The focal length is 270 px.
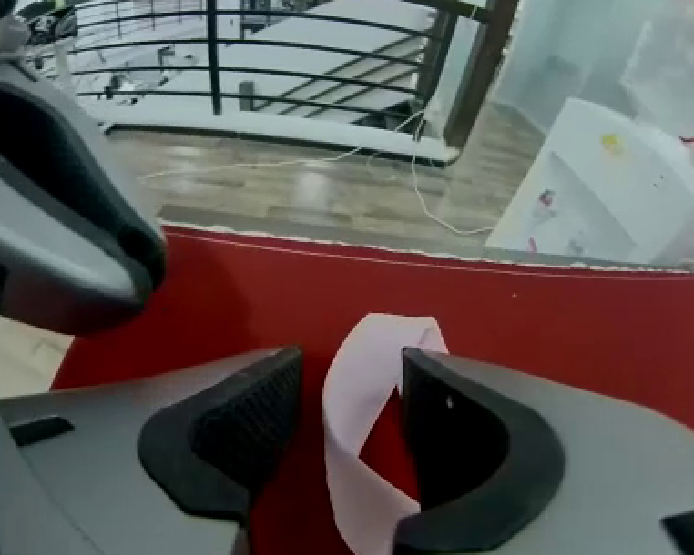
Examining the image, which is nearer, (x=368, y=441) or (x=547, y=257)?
(x=368, y=441)

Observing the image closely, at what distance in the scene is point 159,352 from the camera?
11.5 cm

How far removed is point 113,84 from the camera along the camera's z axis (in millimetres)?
1465

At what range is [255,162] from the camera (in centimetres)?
145.5

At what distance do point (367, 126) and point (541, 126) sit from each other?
97.95 inches

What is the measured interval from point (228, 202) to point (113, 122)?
4.633 feet

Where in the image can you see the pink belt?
(350, 468)

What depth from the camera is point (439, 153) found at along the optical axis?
1.663 metres

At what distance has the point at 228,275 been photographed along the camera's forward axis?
0.462 feet

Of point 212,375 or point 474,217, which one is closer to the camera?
point 212,375

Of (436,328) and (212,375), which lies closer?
(212,375)

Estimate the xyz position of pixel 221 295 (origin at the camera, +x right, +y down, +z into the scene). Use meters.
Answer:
(-0.063, 0.011, 0.134)

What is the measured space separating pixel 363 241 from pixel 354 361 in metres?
0.070

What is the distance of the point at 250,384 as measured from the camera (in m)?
0.085

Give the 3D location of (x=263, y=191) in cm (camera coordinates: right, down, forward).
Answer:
(-43.6, -43.0, 132.8)

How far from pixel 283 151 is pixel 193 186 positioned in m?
0.585

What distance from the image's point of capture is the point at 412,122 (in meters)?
1.669

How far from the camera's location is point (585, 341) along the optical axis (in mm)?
141
